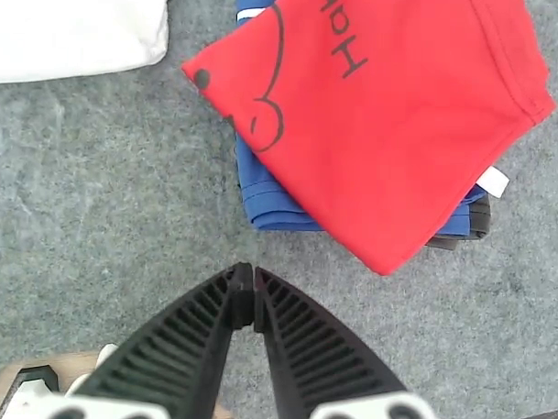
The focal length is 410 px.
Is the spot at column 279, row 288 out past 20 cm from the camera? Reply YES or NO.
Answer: NO
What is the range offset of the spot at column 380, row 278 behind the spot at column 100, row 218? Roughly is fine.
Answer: It's 5 cm farther away.
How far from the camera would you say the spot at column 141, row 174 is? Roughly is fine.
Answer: I'd say 23 cm.
